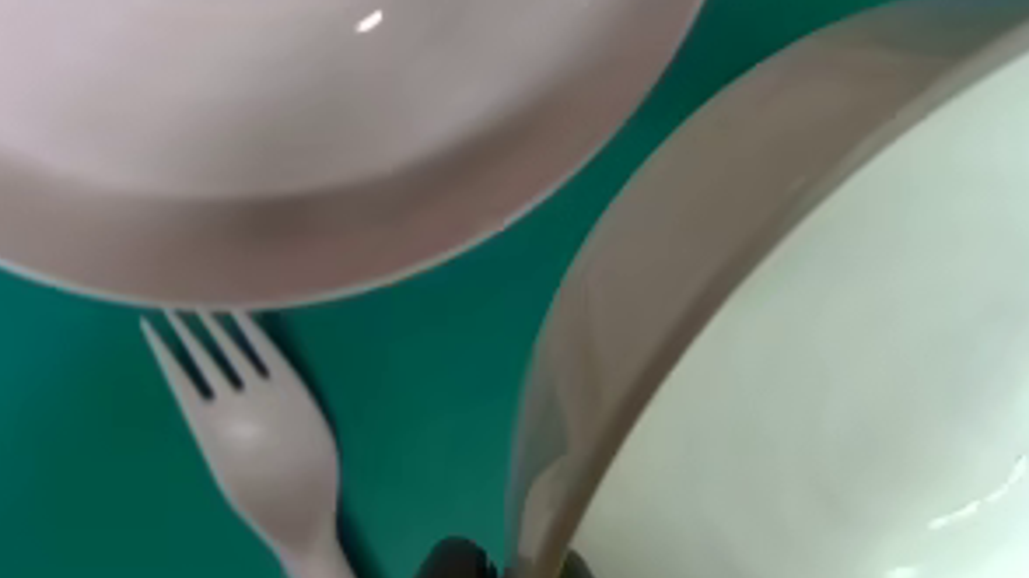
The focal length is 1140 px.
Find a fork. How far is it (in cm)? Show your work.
Position in the image: (243, 397)
Edge pixels: (236, 507), (336, 457)
Span in the image = √((336 - 236)² + (507 - 457)²) = 112 px
Actual span ≈ 2.3 cm
Depth = focal length × actual span / span in the image = 1140 × 2.3 / 112 = 23.4 cm
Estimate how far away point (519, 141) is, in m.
0.21
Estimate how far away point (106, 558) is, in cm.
23.6
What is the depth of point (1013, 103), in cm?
11.4
